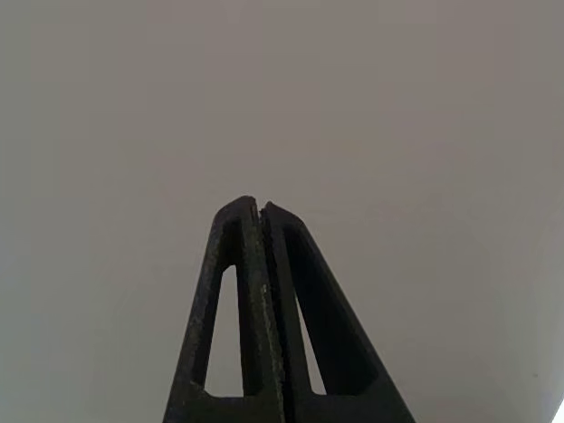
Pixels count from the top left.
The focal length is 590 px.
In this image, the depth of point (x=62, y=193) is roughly 53 cm.
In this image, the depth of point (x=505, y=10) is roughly 47 cm.
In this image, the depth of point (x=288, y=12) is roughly 45 cm.
